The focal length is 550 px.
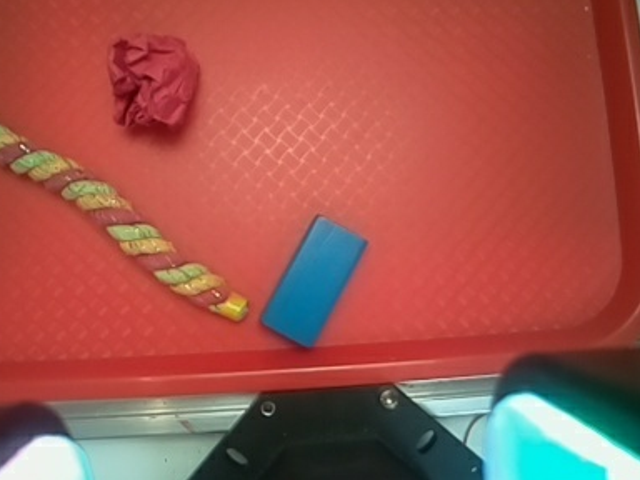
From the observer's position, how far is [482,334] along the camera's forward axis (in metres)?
0.29

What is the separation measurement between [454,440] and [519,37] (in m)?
0.22

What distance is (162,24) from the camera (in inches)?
11.32

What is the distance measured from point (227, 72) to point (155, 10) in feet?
0.17

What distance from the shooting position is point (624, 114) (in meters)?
0.30

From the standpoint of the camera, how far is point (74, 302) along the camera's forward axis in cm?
27.4

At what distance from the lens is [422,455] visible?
255 mm

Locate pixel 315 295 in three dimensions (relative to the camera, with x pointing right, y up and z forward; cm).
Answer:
(-0.2, -2.7, 27.0)

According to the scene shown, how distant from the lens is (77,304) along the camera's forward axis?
0.27m

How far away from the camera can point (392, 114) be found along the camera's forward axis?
0.29 metres

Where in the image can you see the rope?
(64, 175)

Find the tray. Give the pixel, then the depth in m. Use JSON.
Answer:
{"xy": [455, 84], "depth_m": 0.298}

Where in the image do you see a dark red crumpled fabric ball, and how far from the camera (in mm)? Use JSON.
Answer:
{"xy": [157, 82], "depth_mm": 245}

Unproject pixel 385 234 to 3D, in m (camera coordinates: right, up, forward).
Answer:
(0.034, 0.003, 0.289)

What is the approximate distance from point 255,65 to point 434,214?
12.3 cm

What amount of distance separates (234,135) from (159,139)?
0.04 m

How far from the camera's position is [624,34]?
0.969ft

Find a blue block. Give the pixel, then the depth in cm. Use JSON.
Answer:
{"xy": [314, 280], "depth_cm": 27.0}
